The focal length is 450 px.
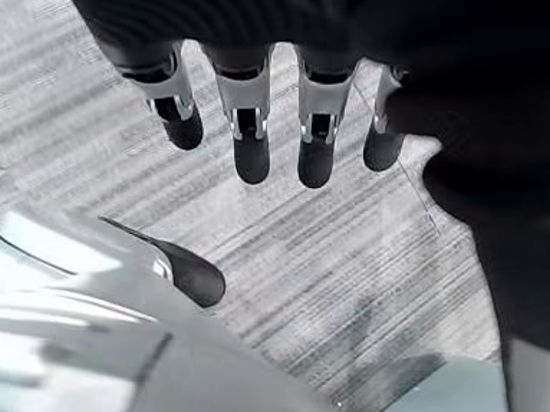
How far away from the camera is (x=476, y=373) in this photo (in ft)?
1.71

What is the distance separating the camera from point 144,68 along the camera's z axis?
0.378 ft

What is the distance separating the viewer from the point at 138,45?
0.10 metres

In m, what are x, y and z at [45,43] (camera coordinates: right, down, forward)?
(-0.254, -0.177, 0.533)

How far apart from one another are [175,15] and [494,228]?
0.07 metres

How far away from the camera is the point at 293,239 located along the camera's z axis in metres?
0.57

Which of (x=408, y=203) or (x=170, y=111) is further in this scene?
(x=408, y=203)

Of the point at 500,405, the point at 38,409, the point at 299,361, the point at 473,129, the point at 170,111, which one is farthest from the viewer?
the point at 299,361

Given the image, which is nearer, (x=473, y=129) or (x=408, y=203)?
(x=473, y=129)

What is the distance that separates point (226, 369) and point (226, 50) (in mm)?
107

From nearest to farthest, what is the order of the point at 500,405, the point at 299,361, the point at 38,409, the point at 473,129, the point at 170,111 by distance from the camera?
the point at 473,129
the point at 38,409
the point at 170,111
the point at 500,405
the point at 299,361

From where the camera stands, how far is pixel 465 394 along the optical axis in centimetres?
49.7

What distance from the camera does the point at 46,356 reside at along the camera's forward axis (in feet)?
0.45

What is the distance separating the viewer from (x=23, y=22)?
531 mm

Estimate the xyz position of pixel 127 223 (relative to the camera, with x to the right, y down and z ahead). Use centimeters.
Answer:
(-17.2, 2.1, 53.2)

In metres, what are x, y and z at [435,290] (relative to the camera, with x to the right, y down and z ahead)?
(0.224, 0.118, 0.605)

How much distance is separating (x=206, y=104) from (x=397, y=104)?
0.52 m

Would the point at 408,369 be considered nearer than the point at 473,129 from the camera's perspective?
No

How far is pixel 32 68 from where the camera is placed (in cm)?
52.8

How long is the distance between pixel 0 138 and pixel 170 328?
1.430ft

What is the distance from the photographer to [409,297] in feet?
1.96

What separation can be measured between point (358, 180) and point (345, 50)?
0.52 meters

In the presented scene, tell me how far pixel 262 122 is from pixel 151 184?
0.40 meters
